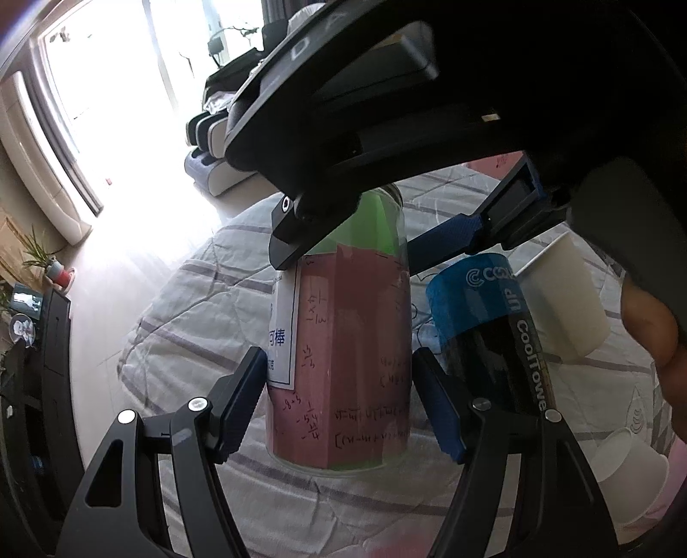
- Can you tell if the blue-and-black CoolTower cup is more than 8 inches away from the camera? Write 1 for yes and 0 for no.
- 0
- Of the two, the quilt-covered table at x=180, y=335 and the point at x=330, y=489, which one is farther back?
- The quilt-covered table at x=180, y=335 is more distant.
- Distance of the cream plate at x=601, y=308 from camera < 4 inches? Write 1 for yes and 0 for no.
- I can't see the cream plate here.
